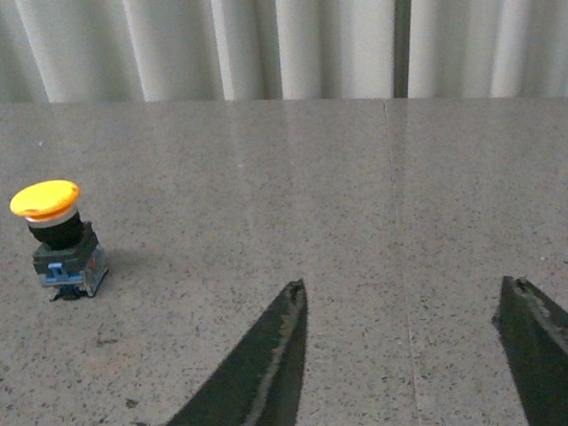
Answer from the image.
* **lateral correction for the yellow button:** left
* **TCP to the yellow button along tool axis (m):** 0.177
